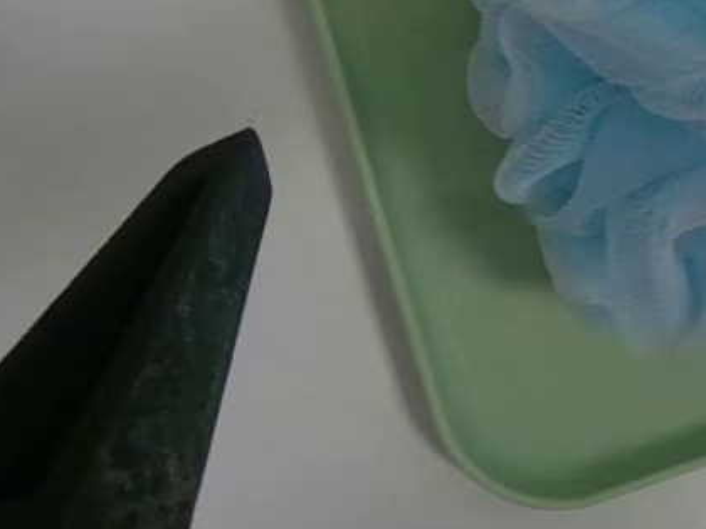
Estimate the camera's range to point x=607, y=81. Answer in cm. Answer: 19.4
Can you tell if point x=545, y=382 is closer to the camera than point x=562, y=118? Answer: No.
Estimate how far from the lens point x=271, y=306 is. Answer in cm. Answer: 28.5
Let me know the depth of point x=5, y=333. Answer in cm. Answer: 28.7
